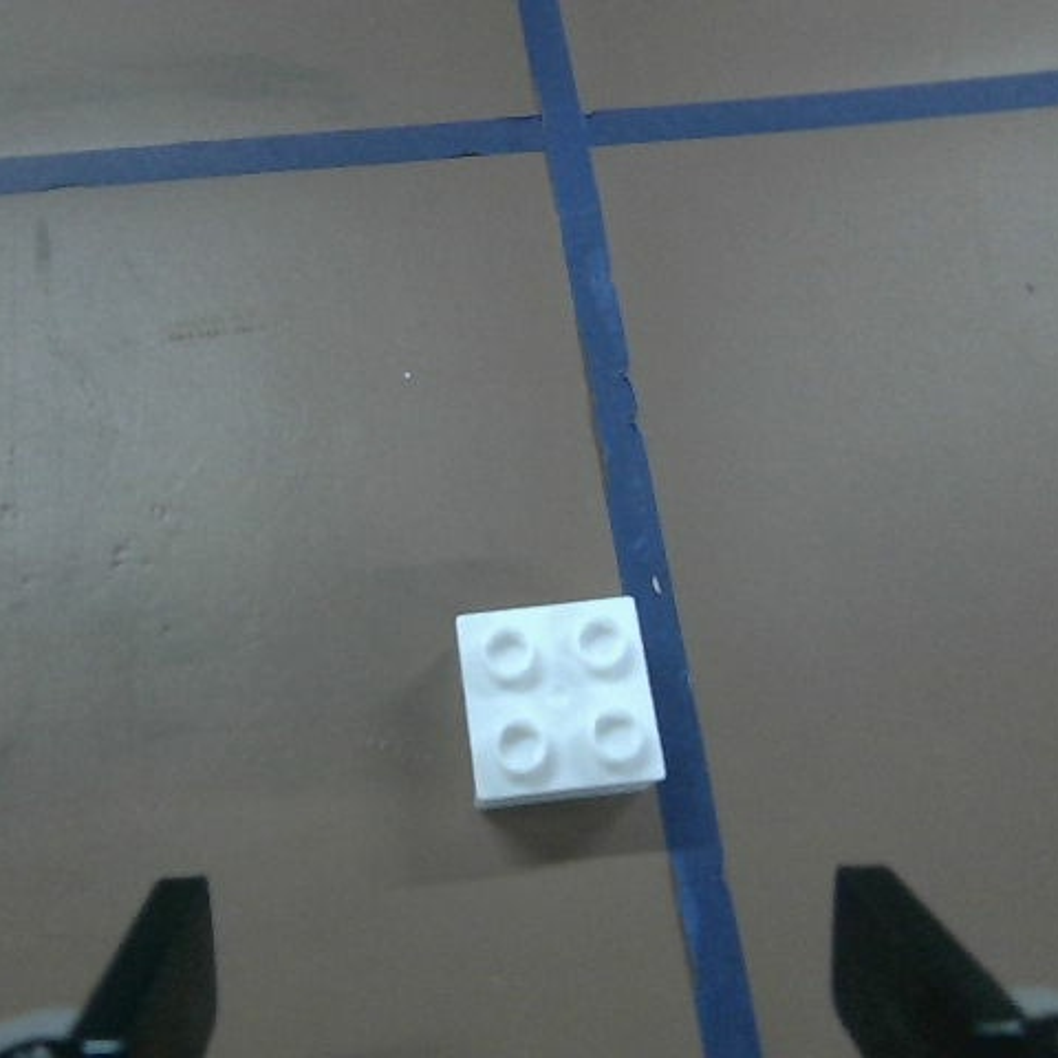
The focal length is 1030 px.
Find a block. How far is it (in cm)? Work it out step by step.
Position in the image: (560, 721)
Endpoints: (549, 604), (571, 797)
Size in the image = sqrt((571 - 549)**2 + (797 - 604)**2) = 194 px
Physical size ~ 3.3 cm
Depth = focal length * physical size / size in the image = 1030 * 3.3 / 194 = 17.5 cm
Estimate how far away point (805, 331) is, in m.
0.22
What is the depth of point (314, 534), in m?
0.20
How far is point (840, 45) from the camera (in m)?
0.25
